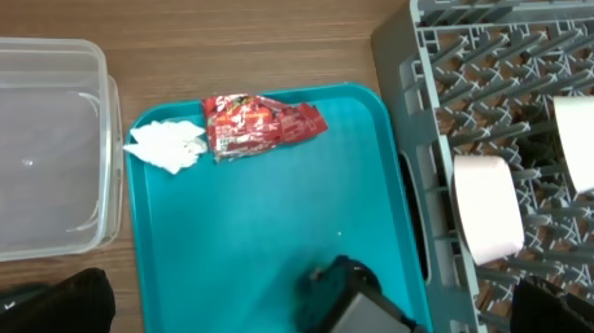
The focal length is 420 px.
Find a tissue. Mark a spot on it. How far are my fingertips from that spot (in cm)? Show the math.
Where the fingertips would meet: at (309, 292), depth: about 9.5 cm
Tissue: at (167, 145), depth: about 44.8 cm
Forward = object depth - fingertip depth = 44.8 - 9.5 = 35.3 cm
Right of the fingertips: about -15.5 cm
Down from the fingertips: about -3.2 cm
Total distance = sqrt(forward^2 + right^2 + down^2) = sqrt(35.3^2 + (-15.5)^2 + (-3.2)^2) = 38.7 cm
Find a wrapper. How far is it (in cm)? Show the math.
Position in the image: (263, 123)
Edges: (206, 129), (321, 115)
Span in pixels = sqrt((321 - 206)^2 + (129 - 115)^2) = 116 px
Real span: about 13.1 cm
Distance = focal length * real span / span in pixels = 420 * 13.1 / 116 = 47.4 cm
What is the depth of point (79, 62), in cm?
41.3
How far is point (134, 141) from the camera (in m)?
0.458
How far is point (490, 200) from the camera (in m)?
0.404
